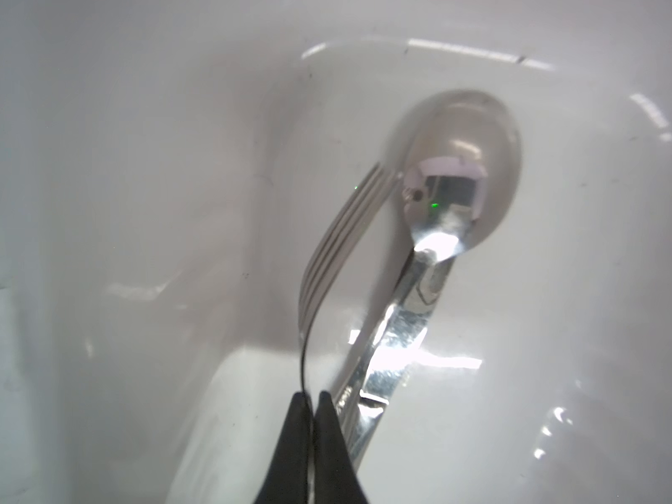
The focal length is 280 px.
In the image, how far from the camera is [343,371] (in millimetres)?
114

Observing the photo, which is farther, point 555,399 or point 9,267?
point 555,399

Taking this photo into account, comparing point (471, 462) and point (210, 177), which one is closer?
point (210, 177)

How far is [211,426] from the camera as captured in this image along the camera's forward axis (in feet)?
0.394

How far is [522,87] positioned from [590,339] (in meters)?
0.091

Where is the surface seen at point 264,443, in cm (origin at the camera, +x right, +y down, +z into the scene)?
(-3.2, 7.9, 12.4)

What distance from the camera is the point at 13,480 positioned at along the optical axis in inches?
4.87

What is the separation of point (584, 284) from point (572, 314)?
1.1cm

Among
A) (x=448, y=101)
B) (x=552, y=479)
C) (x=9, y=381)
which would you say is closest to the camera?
(x=448, y=101)

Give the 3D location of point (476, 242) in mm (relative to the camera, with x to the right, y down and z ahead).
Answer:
(47, -3, 101)

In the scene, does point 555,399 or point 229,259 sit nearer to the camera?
point 229,259

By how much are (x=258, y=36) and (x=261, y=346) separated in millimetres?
98

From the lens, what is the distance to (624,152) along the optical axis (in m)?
0.095

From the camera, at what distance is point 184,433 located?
0.120 m

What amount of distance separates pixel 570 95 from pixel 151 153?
13.0 cm

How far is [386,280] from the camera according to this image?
10.4 cm

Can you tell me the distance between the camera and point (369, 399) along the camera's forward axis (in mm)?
118

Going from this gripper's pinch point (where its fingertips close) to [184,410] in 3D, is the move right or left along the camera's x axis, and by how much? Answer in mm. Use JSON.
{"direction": "left", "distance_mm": 56}

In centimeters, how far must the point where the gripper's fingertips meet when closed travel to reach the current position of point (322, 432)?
2.1

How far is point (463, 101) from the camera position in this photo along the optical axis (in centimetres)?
8.8

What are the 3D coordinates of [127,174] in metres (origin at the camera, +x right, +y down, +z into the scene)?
(-0.070, -0.024, 0.089)

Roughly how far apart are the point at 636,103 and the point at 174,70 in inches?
5.45

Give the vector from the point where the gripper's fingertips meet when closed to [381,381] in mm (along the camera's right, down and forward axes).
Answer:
(26, -1, 21)

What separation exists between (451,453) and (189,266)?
0.132 metres

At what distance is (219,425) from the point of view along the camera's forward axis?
12.0 cm

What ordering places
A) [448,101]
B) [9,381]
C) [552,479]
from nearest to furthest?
[448,101] < [9,381] < [552,479]

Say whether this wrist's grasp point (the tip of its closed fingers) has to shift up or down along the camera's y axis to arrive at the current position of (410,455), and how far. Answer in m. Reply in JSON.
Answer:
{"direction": "down", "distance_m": 0.033}
